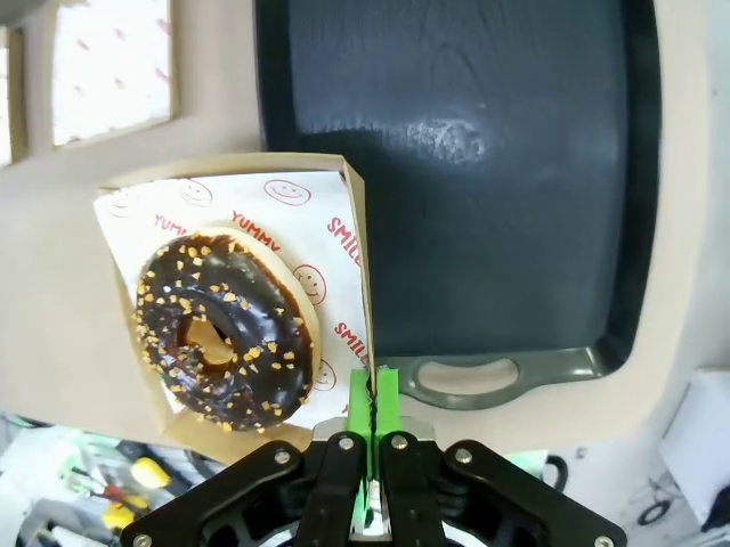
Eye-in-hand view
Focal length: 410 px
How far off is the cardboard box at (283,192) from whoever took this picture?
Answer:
~13.6 centimeters
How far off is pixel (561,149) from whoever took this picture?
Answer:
~27.1 centimeters
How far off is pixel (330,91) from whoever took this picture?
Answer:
~26.5 centimeters
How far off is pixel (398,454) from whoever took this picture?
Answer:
~9.6 centimeters
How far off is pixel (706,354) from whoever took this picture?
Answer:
~127.6 centimeters
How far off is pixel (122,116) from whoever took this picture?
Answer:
~28.0 centimeters
